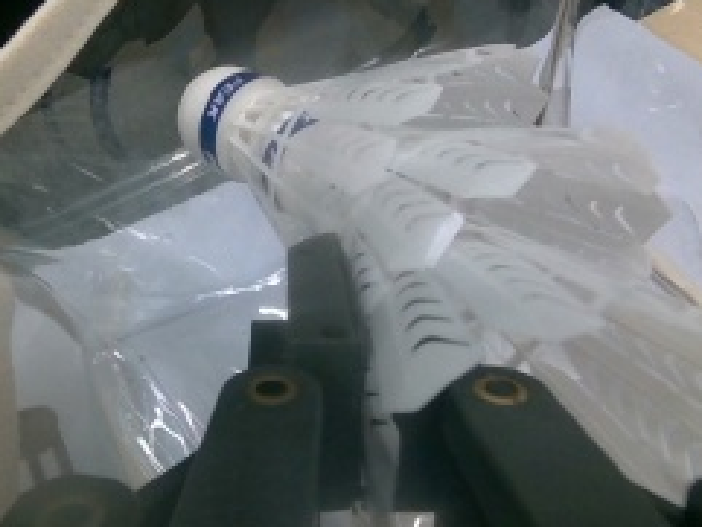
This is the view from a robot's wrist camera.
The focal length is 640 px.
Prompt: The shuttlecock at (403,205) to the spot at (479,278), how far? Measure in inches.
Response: roughly 1.0in

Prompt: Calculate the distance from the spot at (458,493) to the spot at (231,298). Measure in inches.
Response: roughly 9.6in

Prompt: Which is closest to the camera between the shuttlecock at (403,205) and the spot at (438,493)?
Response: the spot at (438,493)

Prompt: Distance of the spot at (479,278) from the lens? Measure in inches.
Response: roughly 4.1in

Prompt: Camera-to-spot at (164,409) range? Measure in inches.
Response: roughly 10.7in

